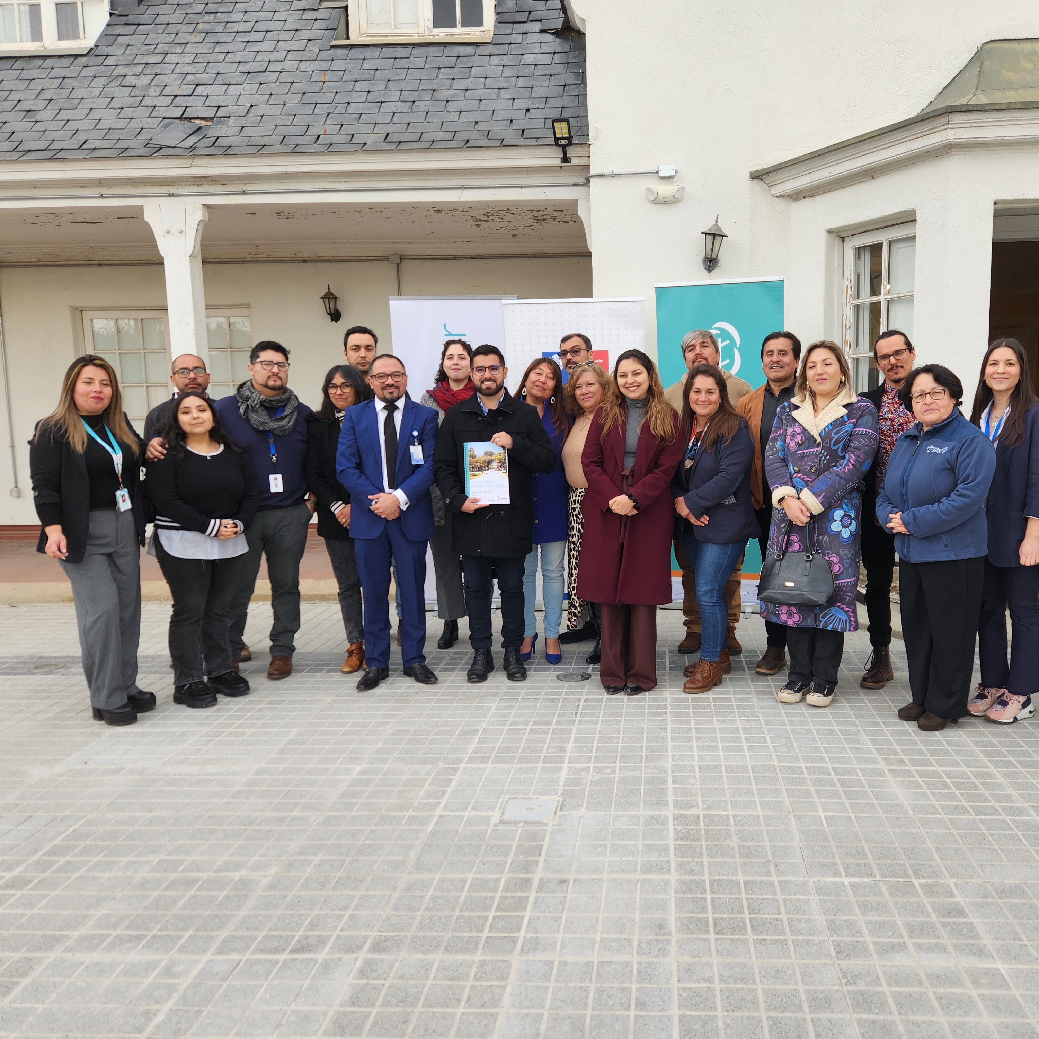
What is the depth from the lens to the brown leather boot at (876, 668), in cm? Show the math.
Opposite edges: (887, 646), (873, 689)
Actual size parallel to the image plane: about 21.8 cm
Size in pixels = sqrt((887 - 873)^2 + (689 - 646)^2) = 45 px
Focal length: about 920 px
Distance from the camera = focal length * actual size / size in pixels = 920 * 21.8 / 45 = 445.7 cm
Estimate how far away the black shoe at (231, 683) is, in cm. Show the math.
Opposite edges: (208, 683), (249, 683)
Actual size parallel to the image plane: about 20.1 cm
Size in pixels = 249 - 208 = 41 px
Distance from the camera = focal length * actual size / size in pixels = 920 * 20.1 / 41 = 451.0 cm
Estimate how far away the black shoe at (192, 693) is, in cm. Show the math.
Opposite edges: (172, 696), (216, 692)
Actual size parallel to the image plane: about 20.7 cm
Size in pixels = sqrt((216 - 172)^2 + (696 - 692)^2) = 44 px
Distance from the camera = focal length * actual size / size in pixels = 920 * 20.7 / 44 = 432.8 cm
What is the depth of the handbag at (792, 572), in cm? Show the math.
Opposite edges: (809, 525), (809, 605)
Actual size parallel to the image plane: about 35.0 cm
Size in pixels = 605 - 525 = 80 px
Distance from the camera = focal length * actual size / size in pixels = 920 * 35.0 / 80 = 402.5 cm
